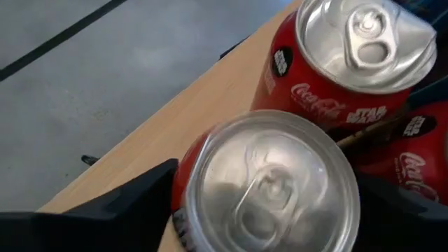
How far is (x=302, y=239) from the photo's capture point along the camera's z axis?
0.066 meters

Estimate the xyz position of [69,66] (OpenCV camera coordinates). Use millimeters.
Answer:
(-909, -360, 1310)

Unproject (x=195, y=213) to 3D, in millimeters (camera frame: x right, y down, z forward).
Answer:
(-9, 25, 66)

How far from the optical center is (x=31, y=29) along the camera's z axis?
139.9 centimetres

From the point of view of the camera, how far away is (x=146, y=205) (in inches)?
2.91

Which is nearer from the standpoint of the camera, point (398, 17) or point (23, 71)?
point (398, 17)

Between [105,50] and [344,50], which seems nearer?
[344,50]

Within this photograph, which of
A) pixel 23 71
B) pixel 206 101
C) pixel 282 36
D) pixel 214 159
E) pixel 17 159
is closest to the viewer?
pixel 214 159

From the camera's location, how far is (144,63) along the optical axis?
1.329 metres

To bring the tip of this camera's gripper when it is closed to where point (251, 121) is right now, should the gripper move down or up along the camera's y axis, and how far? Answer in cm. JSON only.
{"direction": "up", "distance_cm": 2.1}

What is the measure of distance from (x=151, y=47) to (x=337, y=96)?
145.4cm

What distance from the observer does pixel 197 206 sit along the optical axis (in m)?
0.067

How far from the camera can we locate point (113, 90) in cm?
126.2

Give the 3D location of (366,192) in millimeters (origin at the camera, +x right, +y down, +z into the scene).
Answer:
(46, 21, 73)

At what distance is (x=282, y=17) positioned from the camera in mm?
246

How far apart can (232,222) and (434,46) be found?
0.323ft

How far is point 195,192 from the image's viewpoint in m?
0.068

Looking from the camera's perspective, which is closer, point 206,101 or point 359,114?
point 359,114

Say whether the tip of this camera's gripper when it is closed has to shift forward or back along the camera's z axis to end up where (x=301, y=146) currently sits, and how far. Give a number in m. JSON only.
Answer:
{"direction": "back", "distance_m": 0.035}

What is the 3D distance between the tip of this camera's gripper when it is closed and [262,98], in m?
0.041

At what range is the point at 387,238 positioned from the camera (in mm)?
66

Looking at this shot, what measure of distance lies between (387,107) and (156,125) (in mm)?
168

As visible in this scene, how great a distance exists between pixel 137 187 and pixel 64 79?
153.5 cm

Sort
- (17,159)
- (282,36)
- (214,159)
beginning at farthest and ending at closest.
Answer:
1. (17,159)
2. (282,36)
3. (214,159)

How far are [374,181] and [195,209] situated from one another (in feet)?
0.202

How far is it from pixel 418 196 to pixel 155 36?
1.537 meters

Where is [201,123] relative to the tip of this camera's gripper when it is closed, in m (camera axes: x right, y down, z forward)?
(-0.032, -0.023, 0.093)
